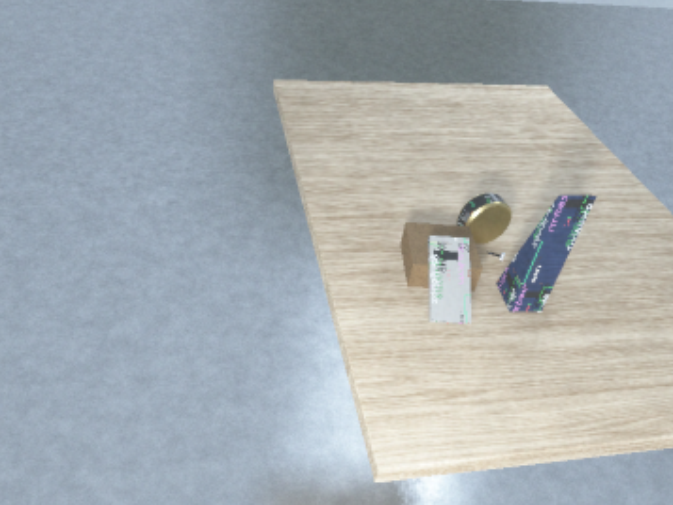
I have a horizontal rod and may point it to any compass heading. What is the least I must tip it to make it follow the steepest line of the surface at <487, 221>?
About 90 deg
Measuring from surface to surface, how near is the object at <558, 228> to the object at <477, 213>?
About 91 millimeters
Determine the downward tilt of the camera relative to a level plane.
About 38 deg
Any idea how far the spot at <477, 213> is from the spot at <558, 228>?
About 182 millimeters
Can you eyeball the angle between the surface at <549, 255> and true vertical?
About 0 deg
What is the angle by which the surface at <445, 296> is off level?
About 31 deg
